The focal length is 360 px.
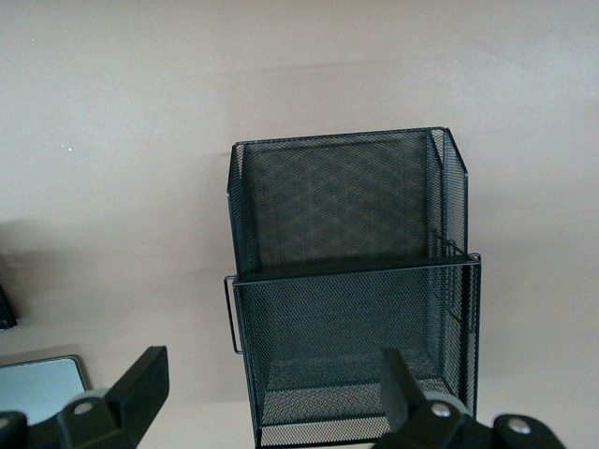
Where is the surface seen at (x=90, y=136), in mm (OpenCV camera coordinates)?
(-277, -118, 470)

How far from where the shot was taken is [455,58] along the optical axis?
17.92 inches

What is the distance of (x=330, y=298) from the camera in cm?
51.5

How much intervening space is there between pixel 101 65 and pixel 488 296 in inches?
24.05

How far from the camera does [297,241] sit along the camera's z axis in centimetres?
50.3

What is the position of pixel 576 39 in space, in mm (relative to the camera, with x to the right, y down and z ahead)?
(345, -235, 452)

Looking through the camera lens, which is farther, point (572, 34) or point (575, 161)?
point (575, 161)

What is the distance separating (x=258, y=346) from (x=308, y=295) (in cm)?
10.4

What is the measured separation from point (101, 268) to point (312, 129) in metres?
0.352

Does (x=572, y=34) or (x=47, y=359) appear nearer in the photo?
(x=572, y=34)

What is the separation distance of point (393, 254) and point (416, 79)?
0.234 m

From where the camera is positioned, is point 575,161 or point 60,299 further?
point 60,299

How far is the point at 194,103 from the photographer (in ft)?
1.519

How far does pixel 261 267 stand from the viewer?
51.0 centimetres

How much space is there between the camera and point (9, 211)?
0.489 m

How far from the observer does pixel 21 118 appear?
464 mm

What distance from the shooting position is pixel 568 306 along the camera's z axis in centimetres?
52.9
